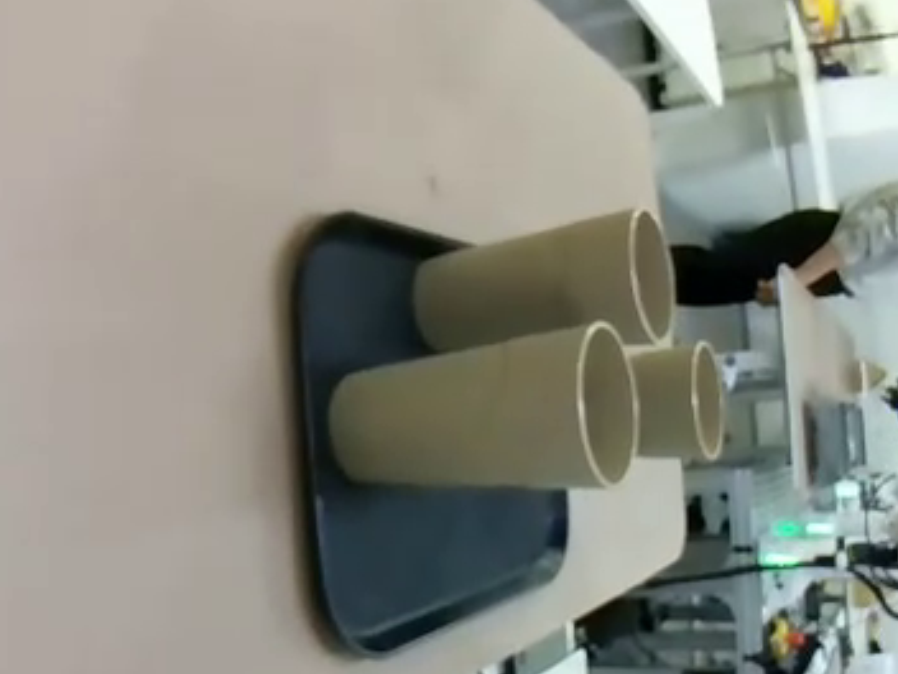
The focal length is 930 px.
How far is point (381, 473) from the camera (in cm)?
51.9
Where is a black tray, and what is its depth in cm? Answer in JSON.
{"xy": [409, 562], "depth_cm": 58.9}
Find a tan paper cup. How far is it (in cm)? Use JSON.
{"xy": [539, 409], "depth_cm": 45.0}
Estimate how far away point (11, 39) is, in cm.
33.6
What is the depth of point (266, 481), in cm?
47.8
